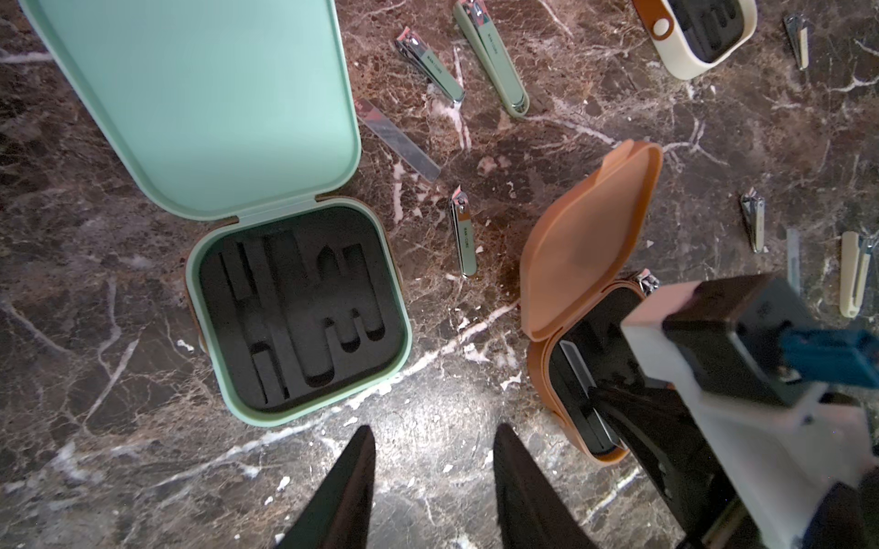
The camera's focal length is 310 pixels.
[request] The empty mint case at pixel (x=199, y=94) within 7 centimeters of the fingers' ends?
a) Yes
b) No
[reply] b
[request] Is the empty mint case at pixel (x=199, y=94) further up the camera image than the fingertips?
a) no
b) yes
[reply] b
